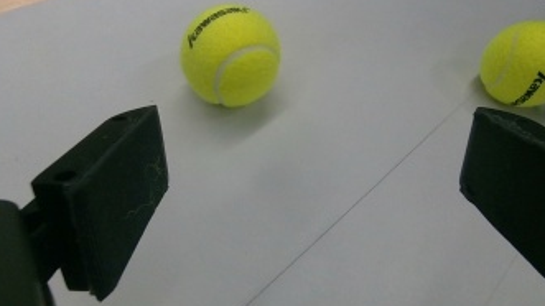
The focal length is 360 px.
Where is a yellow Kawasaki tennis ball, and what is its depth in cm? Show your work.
Location: (532, 53)
Edge pixels: (531, 22), (531, 106)
Size in pixels = 106 - 22 = 84 px
Real size ≈ 6.2 cm
Distance from the camera = focal length × real size / size in pixels = 360 × 6.2 / 84 = 26.6 cm
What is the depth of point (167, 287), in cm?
18.4
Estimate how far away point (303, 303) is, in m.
0.189
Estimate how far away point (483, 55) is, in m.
0.293
